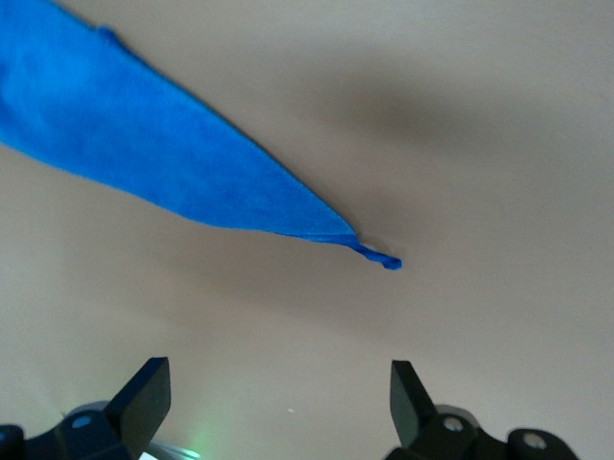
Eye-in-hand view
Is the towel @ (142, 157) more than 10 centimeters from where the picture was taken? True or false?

True

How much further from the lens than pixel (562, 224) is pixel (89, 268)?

Approximately 10.3 centimeters

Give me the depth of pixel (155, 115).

Approximately 28.4 centimeters

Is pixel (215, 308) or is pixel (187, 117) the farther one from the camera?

Pixel (215, 308)

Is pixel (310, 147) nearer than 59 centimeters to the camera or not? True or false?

True

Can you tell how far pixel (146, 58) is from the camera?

Approximately 27.5 centimeters

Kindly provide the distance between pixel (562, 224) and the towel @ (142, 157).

Approximately 33.1 centimeters

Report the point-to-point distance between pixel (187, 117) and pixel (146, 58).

Approximately 5.2 centimeters

